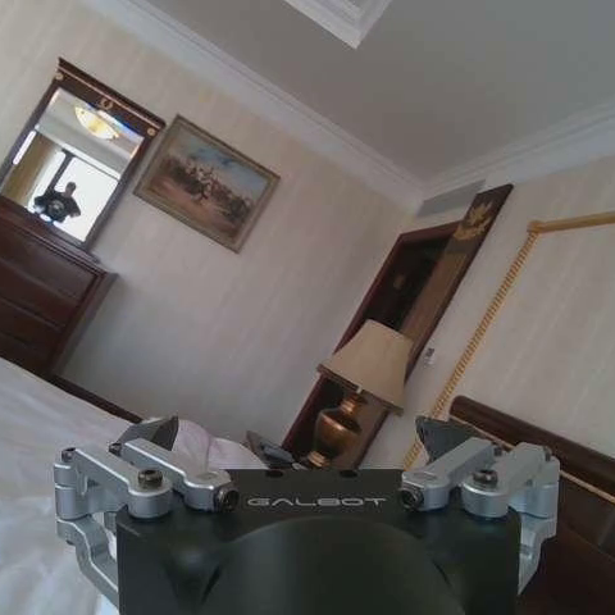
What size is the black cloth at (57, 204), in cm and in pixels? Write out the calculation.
Actual span ≈ 23.9 cm
Opposite edges: (37, 212), (73, 199)
Span in pixels = √((73 - 37)² + (212 - 199)²) = 38 px
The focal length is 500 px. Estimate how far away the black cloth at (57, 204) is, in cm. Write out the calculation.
Depth = focal length × actual span / span in pixels = 500 × 23.9 / 38 = 314.5 cm
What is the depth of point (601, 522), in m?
1.126
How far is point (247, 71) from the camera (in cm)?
330.6
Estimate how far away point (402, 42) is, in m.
2.264
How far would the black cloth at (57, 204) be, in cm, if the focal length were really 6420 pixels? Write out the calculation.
Depth = focal length × actual span / span in pixels = 6420 × 23.9 / 38 = 4037.8 cm
